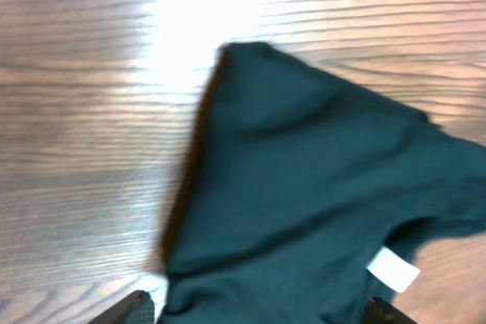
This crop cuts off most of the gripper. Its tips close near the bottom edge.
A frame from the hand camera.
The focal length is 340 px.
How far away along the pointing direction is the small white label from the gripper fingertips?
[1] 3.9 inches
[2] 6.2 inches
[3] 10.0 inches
[2] 6.2 inches
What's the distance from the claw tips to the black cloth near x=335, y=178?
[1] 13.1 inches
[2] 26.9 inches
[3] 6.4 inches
[3] 6.4 inches
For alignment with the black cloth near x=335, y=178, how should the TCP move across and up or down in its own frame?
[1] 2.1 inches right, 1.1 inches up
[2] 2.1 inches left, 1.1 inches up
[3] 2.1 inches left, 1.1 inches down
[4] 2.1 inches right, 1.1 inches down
[4] 2.1 inches right, 1.1 inches down
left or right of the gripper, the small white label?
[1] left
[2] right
[2] right
